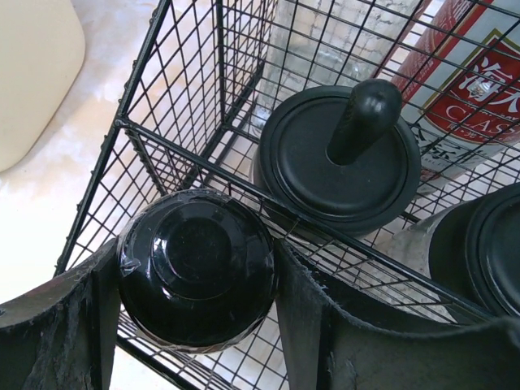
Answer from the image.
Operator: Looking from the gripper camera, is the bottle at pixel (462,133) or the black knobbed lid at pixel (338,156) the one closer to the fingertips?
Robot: The black knobbed lid
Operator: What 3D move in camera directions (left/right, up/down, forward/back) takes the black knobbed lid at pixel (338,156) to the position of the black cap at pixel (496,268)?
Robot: Right by 51 mm, down by 39 mm, back by 8 mm
